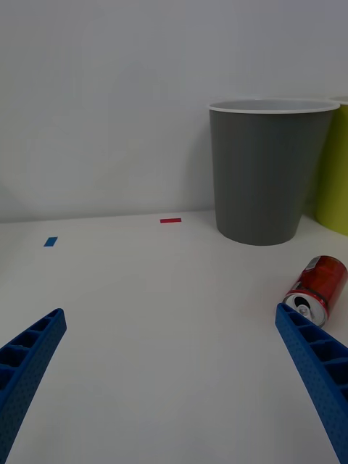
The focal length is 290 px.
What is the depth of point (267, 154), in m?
0.422
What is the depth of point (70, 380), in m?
0.300
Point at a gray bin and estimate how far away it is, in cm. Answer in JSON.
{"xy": [262, 181], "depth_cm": 44.9}
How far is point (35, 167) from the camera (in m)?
0.609
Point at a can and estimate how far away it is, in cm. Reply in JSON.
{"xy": [317, 288], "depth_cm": 33.8}
